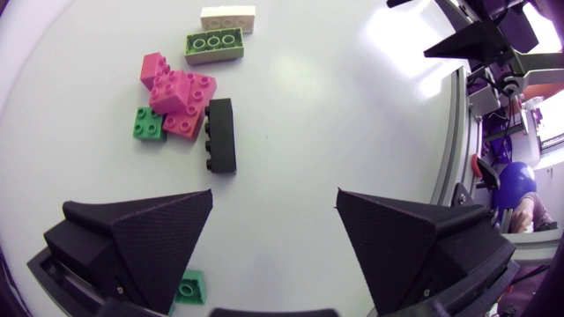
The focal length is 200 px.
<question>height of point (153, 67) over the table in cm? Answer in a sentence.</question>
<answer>Its height is 3 cm.</answer>
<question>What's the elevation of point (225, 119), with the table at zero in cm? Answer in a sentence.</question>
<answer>Its height is 3 cm.</answer>
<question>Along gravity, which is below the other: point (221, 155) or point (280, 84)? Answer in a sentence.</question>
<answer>It's point (280, 84).</answer>
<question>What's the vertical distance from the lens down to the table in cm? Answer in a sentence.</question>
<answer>The camera is at 19 cm.</answer>
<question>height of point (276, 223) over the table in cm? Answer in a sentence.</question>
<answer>Its height is 0 cm.</answer>
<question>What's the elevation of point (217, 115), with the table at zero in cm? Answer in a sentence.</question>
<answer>Its height is 3 cm.</answer>
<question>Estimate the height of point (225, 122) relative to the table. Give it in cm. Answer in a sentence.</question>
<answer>Its height is 3 cm.</answer>
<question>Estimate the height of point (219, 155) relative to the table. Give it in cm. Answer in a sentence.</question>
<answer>It's 3 cm up.</answer>
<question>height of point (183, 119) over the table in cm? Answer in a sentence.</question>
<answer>It's 2 cm up.</answer>
